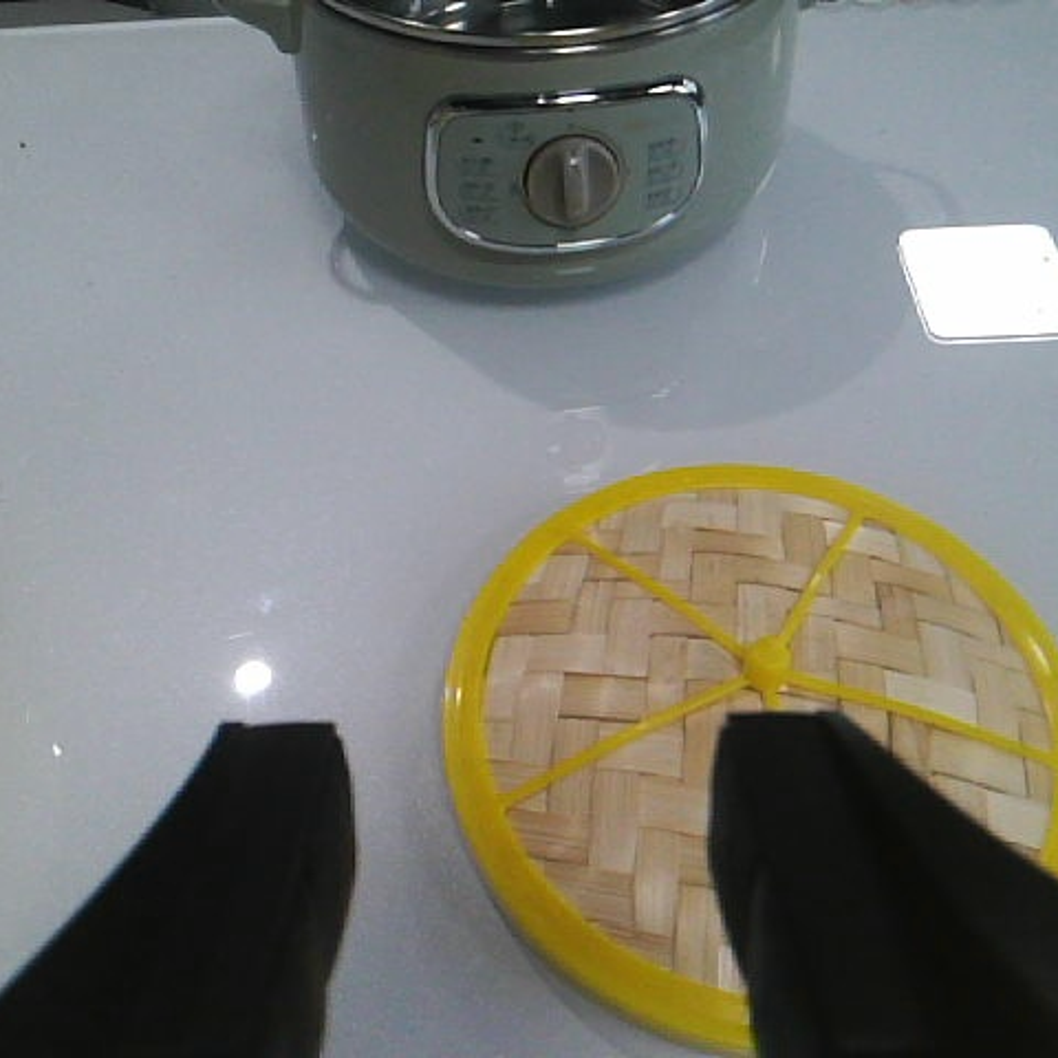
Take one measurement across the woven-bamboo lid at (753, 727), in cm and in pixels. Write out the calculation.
Actual size ≈ 21.9 cm
Opposite edges: (483, 868), (1015, 593)
Apparent size = √((1015 − 483)² + (868 − 593)²) = 599 px
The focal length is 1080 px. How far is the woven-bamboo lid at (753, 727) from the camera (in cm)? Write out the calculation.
Distance = focal length × actual size ÷ apparent size = 1080 × 21.9 ÷ 599 = 39.5 cm
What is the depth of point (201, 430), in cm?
49.6
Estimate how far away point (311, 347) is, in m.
0.528
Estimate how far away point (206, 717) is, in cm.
40.7
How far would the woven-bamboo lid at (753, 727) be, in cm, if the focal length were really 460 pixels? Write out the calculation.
Distance = focal length × actual size ÷ apparent size = 460 × 21.9 ÷ 599 = 16.8 cm
